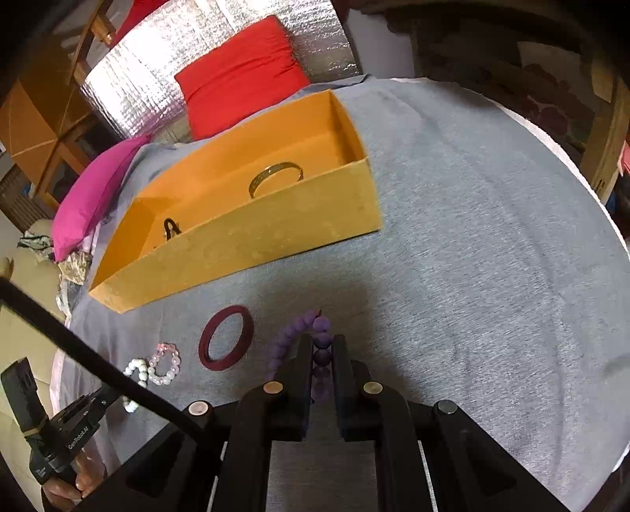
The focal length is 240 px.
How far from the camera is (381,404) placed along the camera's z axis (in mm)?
65

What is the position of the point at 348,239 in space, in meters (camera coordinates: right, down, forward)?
(0.023, -0.029, 0.184)

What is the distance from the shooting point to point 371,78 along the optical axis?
403 millimetres

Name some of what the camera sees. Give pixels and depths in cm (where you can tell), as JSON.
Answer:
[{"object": "orange box", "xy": [252, 240], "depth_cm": 17.1}, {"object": "purple bead bracelet", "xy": [293, 335]}, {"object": "dark red bangle", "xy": [226, 343]}, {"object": "gold bangle", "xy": [275, 177]}]

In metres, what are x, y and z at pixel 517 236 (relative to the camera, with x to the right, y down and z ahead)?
(0.148, -0.031, 0.134)

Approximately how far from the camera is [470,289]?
0.434 feet

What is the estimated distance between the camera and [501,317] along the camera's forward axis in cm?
11.6

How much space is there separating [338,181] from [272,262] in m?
0.092

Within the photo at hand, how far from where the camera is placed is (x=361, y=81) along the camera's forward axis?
1.322 feet

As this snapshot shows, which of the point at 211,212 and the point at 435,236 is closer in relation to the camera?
the point at 435,236

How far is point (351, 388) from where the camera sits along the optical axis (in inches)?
2.92

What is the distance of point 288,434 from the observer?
6.2 cm

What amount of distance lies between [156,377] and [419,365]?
0.224 meters

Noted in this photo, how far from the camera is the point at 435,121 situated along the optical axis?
8.80 inches

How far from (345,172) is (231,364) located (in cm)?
15.1

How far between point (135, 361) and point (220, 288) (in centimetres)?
14.2

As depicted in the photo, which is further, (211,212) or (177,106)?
(177,106)

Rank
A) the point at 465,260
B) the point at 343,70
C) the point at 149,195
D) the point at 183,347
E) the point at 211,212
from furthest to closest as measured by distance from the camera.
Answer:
1. the point at 343,70
2. the point at 149,195
3. the point at 211,212
4. the point at 183,347
5. the point at 465,260
